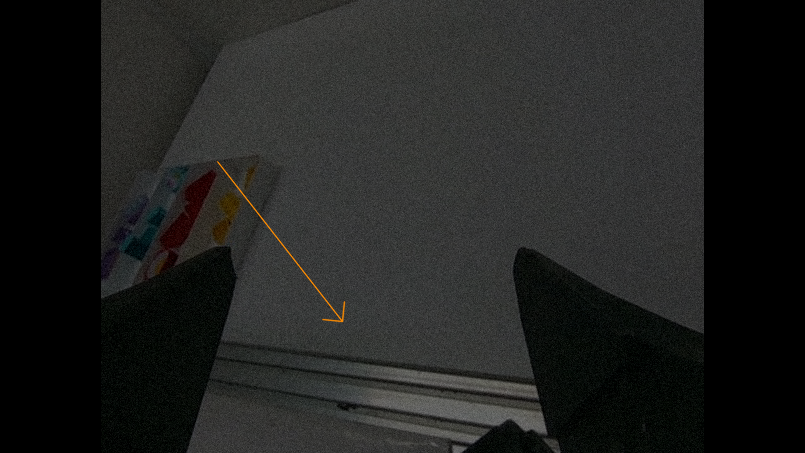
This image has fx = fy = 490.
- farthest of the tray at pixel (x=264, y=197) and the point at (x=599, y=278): The tray at pixel (x=264, y=197).
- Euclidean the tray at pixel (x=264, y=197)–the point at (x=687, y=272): 0.588 m.
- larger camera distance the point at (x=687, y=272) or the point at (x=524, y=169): The point at (x=524, y=169).
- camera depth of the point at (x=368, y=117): 0.768 m.
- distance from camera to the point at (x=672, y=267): 0.457 m.
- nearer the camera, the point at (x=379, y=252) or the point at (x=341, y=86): The point at (x=379, y=252).
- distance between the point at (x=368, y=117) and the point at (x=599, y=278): 0.438 m.
